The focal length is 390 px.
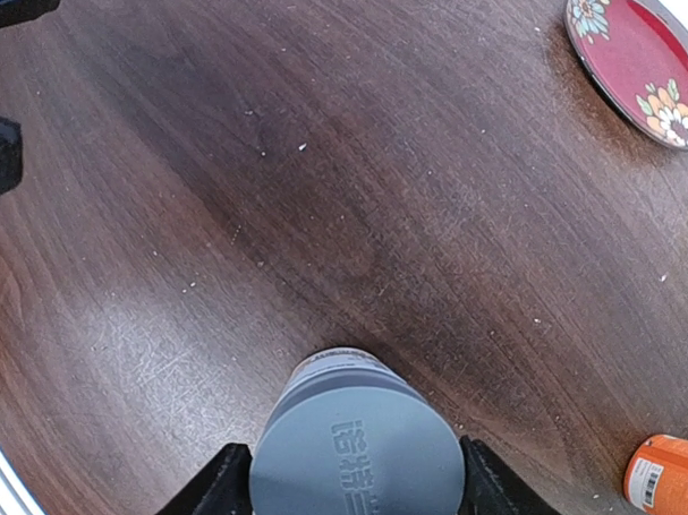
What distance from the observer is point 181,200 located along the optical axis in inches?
7.75

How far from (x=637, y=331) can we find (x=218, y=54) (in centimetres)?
32.1

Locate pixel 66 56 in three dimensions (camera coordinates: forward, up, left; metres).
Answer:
(0.212, 0.154, 0.213)

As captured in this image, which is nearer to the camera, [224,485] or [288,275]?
[224,485]

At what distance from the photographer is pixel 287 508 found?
7.5cm

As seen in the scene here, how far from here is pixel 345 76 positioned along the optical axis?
21.2 cm

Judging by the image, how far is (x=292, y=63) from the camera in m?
0.213

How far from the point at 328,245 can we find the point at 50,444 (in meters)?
0.214

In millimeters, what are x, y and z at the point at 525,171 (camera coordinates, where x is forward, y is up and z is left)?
(206, 51, -107)

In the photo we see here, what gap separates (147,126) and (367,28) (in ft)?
0.497

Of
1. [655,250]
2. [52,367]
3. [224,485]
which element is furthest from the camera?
[655,250]

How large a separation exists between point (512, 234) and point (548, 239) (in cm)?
2.4

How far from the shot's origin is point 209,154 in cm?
20.2

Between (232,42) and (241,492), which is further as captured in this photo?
(232,42)

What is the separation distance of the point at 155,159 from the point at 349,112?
115 mm

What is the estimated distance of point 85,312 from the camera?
0.185 meters

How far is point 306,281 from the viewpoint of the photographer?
19.2 centimetres

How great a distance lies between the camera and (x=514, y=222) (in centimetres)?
20.1

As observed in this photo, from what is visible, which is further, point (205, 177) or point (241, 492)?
point (205, 177)

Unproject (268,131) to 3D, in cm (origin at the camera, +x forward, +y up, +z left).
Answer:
(20.5, 7.0, 4.2)

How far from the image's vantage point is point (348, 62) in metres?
0.214

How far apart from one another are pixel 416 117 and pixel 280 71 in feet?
0.282

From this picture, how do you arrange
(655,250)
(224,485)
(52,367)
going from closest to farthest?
(224,485) → (52,367) → (655,250)
